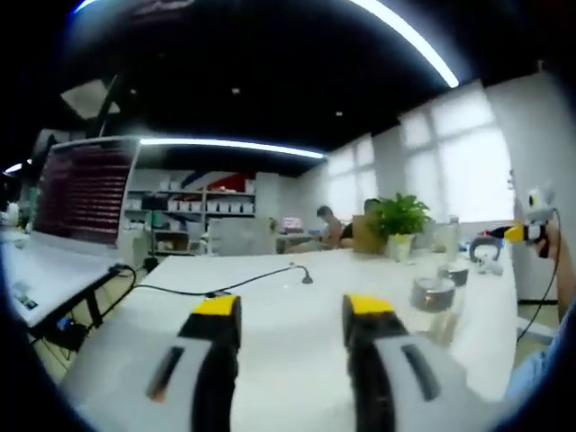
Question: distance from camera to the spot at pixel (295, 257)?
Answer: That's 107.7 centimetres.

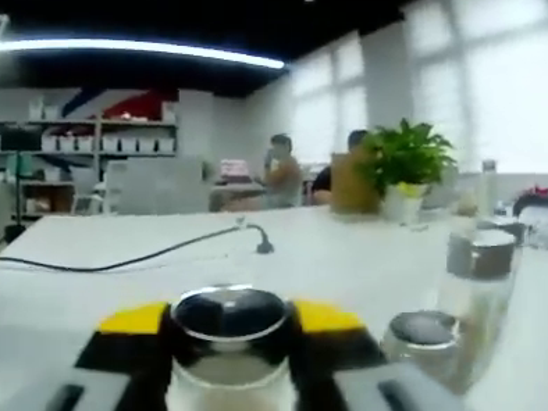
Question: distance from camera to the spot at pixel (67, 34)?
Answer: That's 242.2 centimetres.

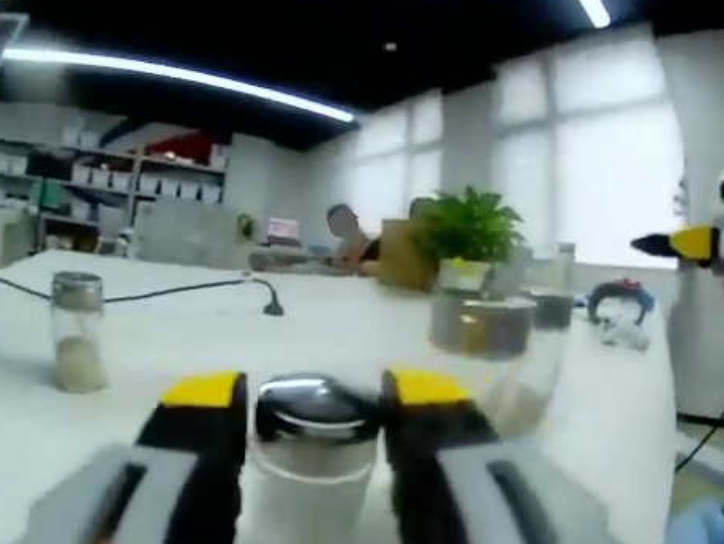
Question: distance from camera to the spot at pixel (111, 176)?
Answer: That's 376.2 centimetres.

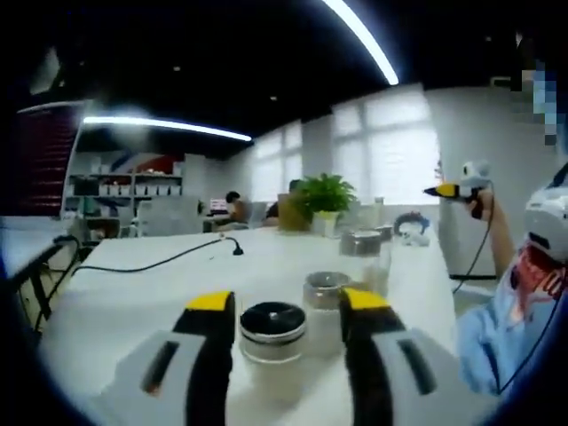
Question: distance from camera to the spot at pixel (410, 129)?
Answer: That's 197.4 centimetres.

